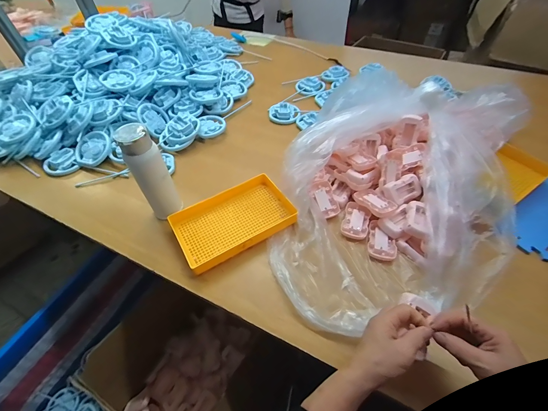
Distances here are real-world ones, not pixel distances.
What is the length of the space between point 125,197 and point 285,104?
0.56 metres

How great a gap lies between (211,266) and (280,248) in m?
0.14

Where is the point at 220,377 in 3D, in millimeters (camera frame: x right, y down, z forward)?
(-158, 512, 813)

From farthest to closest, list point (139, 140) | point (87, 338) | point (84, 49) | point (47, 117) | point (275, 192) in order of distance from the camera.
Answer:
point (87, 338) > point (84, 49) > point (47, 117) > point (275, 192) > point (139, 140)

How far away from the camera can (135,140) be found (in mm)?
492

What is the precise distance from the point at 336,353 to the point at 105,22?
122.8 cm

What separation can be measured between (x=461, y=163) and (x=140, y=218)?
71.9 cm

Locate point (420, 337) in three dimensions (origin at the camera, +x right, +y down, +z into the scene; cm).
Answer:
(19.5, 17.6, 36.3)

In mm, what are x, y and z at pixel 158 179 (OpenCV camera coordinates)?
(-237, -53, 562)

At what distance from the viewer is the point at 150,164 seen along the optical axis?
532mm

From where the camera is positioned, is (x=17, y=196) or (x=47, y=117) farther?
(x=47, y=117)

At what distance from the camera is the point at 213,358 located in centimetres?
86.5

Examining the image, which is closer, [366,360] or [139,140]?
[366,360]

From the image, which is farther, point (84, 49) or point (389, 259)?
point (84, 49)

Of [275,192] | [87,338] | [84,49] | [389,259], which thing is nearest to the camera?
[389,259]

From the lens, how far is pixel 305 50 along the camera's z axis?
129.8cm

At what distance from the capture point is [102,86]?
877mm

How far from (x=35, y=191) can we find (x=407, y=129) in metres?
0.96

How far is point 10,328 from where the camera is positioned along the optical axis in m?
1.31

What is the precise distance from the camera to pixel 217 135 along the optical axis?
2.743ft

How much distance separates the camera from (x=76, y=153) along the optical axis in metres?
0.76

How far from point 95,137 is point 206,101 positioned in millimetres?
339

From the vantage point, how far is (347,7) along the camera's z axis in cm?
205.9
